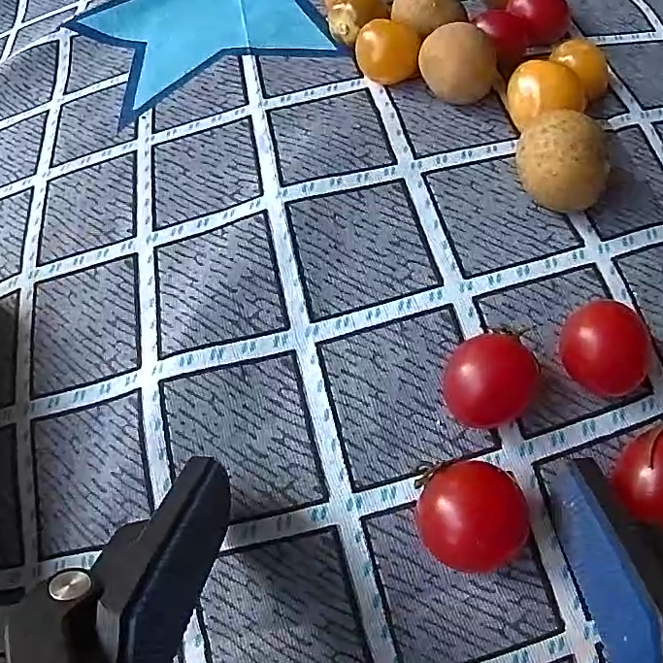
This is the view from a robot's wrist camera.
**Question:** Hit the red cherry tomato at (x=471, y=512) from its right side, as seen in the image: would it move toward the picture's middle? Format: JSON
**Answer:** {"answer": "yes"}

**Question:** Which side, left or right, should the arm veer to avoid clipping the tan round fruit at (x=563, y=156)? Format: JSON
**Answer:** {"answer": "left"}

